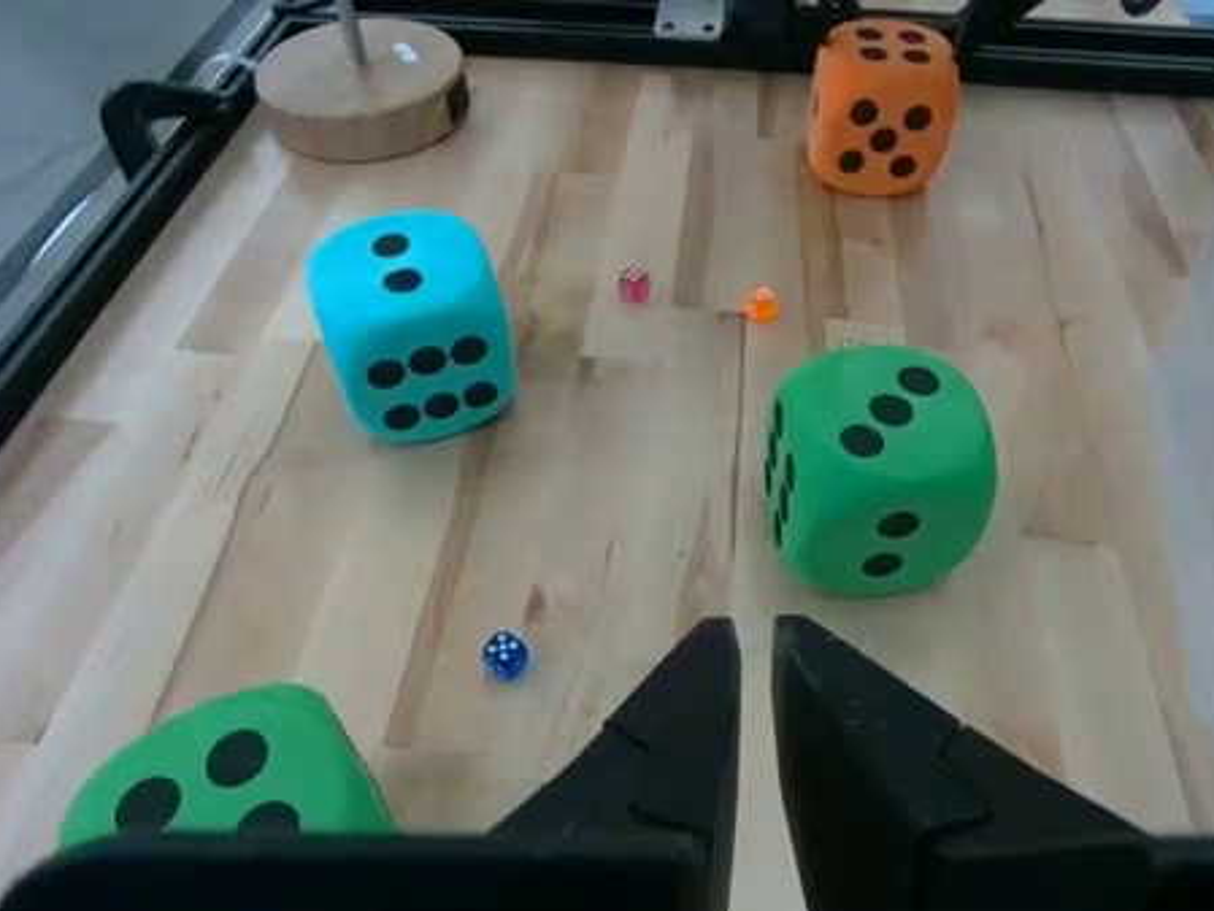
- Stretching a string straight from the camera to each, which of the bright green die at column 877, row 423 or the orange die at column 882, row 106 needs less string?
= the bright green die
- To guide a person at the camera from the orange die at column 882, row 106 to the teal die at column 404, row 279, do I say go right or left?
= left
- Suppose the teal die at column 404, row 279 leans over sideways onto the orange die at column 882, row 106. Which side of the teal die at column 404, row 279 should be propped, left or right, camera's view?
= right
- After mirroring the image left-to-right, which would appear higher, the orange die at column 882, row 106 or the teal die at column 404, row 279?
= the orange die
